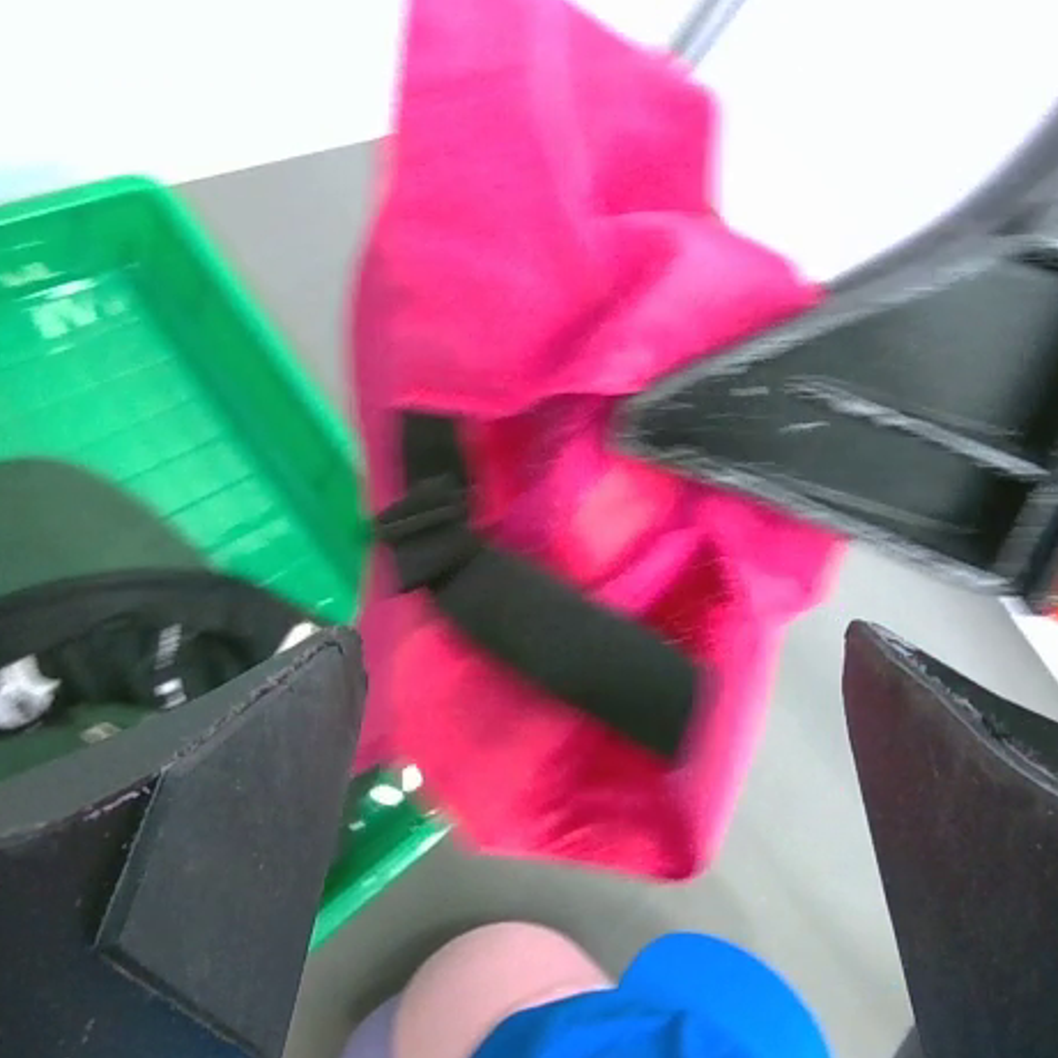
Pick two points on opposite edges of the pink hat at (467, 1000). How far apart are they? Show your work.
Physical span ≈ 9.8 cm
Edges: (390, 1047), (569, 938)
Apparent span = √((569 - 390)² + (1047 - 938)²) = 210 px
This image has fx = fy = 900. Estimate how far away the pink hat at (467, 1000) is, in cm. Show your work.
Distance from the camera = focal length × physical span / apparent span = 900 × 9.8 / 210 = 42.0 cm
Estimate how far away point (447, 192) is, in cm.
18.3
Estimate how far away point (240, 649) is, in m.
0.450
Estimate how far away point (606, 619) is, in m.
0.156
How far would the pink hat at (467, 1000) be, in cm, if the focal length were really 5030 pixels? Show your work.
Distance from the camera = focal length × physical span / apparent span = 5030 × 9.8 / 210 = 234.7 cm
